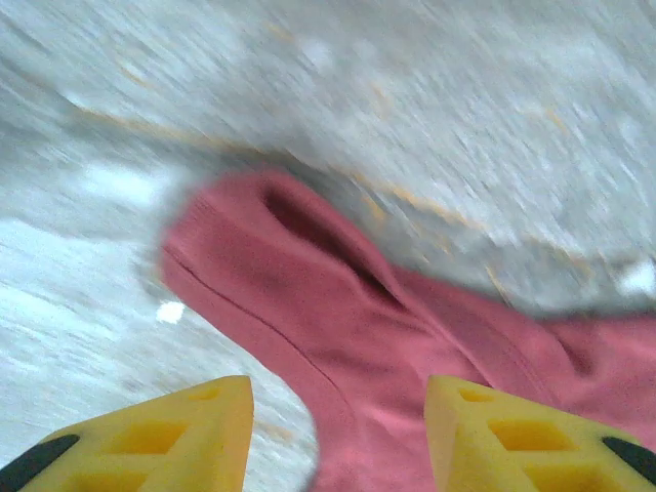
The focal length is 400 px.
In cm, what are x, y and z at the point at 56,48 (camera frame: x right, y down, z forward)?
(-9.0, -6.4, 12.9)

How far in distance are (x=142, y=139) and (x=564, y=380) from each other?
214mm

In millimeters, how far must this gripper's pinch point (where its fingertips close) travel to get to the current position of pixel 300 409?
114

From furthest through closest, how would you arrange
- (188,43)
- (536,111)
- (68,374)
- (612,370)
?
1. (612,370)
2. (68,374)
3. (536,111)
4. (188,43)

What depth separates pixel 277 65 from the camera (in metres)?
0.138

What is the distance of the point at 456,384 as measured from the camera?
0.083 metres

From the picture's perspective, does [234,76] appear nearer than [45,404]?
Yes

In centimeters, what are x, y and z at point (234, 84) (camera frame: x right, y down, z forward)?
(-3.4, -5.6, 13.9)

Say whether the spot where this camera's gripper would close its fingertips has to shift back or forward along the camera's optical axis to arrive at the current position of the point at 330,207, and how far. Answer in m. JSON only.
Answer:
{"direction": "forward", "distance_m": 0.064}

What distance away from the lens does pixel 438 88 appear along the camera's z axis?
0.478ft

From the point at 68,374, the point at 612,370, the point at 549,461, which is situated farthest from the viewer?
the point at 612,370

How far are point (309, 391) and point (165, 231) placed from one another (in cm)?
9.9

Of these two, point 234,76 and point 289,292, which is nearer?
point 234,76

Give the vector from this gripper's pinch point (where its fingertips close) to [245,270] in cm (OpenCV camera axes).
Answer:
(-3.7, -2.5, 7.1)

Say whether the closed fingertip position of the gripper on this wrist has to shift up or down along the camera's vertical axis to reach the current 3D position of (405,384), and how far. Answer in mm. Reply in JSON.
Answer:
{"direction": "down", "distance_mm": 32}

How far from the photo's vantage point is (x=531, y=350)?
188 mm

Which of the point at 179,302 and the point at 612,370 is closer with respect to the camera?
the point at 179,302

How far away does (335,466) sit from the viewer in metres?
0.213

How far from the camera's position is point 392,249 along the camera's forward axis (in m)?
0.168

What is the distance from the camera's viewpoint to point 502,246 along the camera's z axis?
17.3 centimetres

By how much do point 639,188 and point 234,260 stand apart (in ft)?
0.567

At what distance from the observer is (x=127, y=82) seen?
0.135 meters

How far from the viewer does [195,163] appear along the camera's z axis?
14.7 cm

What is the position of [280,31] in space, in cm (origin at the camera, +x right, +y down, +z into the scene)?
(-1.8, -7.2, 13.4)

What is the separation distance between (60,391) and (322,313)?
0.123m

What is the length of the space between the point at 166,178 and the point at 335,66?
74 mm

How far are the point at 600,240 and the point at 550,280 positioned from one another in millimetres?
27
